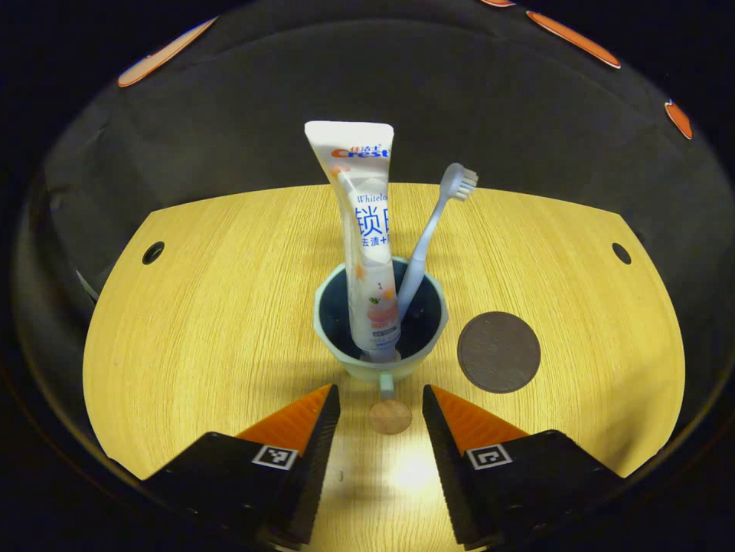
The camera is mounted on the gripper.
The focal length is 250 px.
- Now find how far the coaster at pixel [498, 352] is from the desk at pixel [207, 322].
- 32.4 centimetres or so.
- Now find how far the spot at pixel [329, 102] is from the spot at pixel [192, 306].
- 34.2 centimetres or so.
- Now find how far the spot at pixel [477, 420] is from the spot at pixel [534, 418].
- 15.3 centimetres or so.
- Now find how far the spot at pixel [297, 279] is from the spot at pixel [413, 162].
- 25.1 centimetres or so.
